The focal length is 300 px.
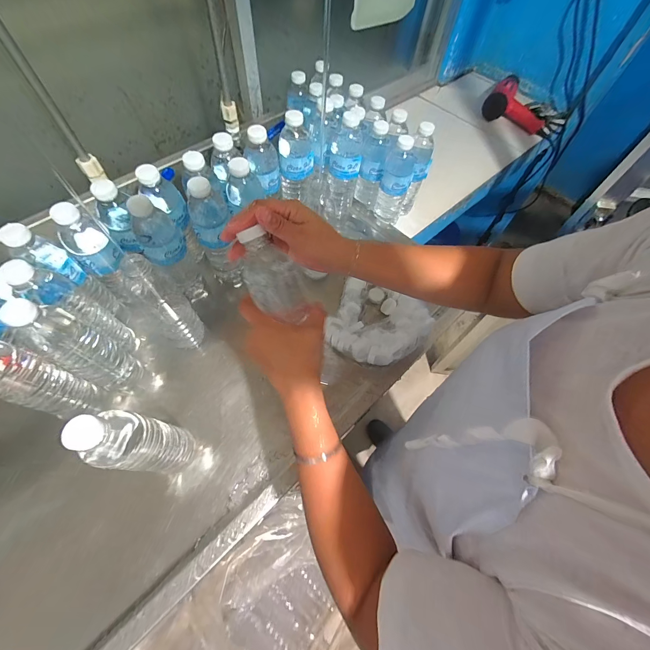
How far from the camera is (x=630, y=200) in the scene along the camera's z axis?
23.29 inches

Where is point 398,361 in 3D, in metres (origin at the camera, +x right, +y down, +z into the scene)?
(0.131, 0.064, 0.536)

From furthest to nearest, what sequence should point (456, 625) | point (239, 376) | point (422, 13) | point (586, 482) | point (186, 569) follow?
point (422, 13)
point (239, 376)
point (186, 569)
point (456, 625)
point (586, 482)

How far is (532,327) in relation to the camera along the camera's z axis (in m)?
0.293

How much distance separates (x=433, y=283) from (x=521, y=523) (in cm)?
26.4

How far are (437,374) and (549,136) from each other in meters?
0.983

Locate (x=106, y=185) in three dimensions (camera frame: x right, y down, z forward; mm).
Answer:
(-307, -196, 426)

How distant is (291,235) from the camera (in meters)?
0.319

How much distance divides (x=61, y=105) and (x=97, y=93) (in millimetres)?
62

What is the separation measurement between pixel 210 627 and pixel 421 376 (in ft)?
3.843

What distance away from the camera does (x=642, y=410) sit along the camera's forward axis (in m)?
0.170

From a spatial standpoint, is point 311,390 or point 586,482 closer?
point 586,482

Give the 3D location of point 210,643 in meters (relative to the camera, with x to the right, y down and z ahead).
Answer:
(-0.198, 0.552, 0.523)

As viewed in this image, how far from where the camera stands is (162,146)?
2.126ft

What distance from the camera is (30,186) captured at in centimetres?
54.7

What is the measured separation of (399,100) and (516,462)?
3.744 feet

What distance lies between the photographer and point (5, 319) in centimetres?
32.3

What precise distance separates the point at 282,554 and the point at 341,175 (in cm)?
80.4

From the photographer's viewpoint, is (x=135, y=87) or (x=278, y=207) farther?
(x=135, y=87)

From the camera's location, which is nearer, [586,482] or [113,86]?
[586,482]

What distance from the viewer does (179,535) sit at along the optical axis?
415mm

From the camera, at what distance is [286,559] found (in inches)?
25.59

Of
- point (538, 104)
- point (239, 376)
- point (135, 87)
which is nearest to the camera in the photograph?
point (239, 376)
